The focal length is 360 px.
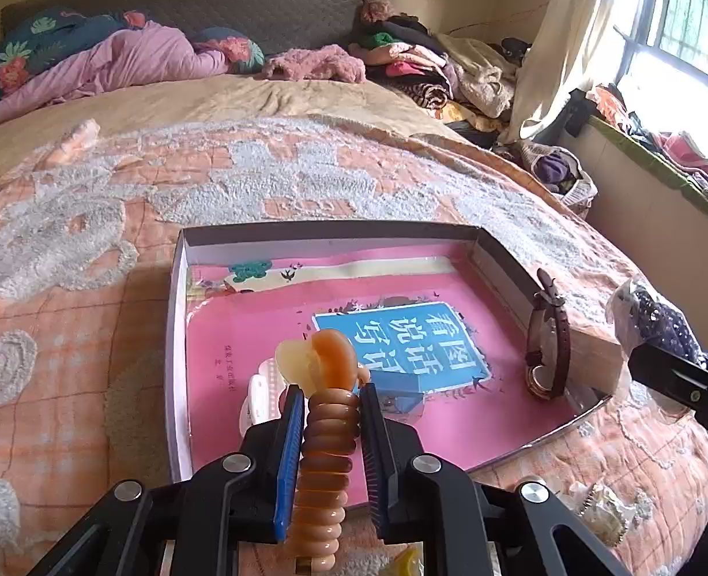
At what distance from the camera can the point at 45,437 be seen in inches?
5.52

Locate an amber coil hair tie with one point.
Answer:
(324, 463)

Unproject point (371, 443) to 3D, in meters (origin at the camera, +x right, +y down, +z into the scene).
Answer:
(0.005, 0.041, 0.087)

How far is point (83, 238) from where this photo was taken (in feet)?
0.93

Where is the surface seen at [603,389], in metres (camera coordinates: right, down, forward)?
(0.193, 0.073, 0.215)

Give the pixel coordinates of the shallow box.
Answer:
(492, 266)

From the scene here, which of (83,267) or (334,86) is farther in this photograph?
(334,86)

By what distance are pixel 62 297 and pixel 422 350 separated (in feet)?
0.97

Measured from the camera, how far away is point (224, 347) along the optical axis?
0.741 feet

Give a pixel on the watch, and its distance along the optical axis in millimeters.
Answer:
[549, 341], 249 millimeters

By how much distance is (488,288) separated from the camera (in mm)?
344

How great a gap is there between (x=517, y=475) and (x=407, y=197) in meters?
0.38

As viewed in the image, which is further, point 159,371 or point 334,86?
point 334,86

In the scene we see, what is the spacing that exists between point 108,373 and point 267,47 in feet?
6.21

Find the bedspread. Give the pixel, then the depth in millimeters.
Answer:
(42, 290), 219 millimeters

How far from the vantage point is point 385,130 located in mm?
671

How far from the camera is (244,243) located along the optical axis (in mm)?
289

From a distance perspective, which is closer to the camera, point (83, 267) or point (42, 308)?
point (42, 308)

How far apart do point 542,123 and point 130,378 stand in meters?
1.90

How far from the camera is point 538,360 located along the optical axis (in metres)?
0.26

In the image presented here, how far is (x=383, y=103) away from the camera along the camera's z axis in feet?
3.43
